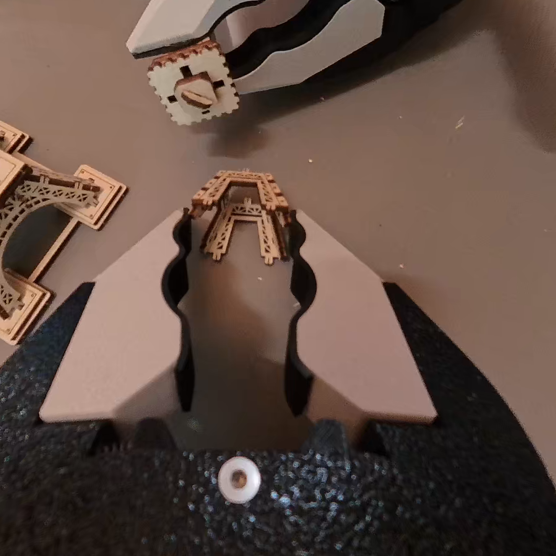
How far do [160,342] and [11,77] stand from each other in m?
0.19

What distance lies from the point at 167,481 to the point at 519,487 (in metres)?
0.05

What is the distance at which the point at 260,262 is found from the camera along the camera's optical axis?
153mm

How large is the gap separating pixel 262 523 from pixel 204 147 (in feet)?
0.51

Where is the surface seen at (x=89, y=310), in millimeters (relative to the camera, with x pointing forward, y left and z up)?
(81, 48, -8)

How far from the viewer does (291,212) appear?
0.14m

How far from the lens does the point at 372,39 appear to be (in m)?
0.15

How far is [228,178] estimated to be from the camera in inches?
5.75

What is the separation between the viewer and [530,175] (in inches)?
6.84

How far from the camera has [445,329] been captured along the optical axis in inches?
6.14

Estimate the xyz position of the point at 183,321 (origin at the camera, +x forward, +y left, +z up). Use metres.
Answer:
(0.081, 0.024, -0.010)

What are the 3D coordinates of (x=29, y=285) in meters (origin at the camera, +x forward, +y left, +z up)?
(0.134, 0.107, -0.003)

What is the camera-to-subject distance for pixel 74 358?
0.07 m

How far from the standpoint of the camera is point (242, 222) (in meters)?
0.16

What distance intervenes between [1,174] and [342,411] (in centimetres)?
13.7

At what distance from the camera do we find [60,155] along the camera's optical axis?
0.15 meters

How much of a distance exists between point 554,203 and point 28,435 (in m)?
0.22
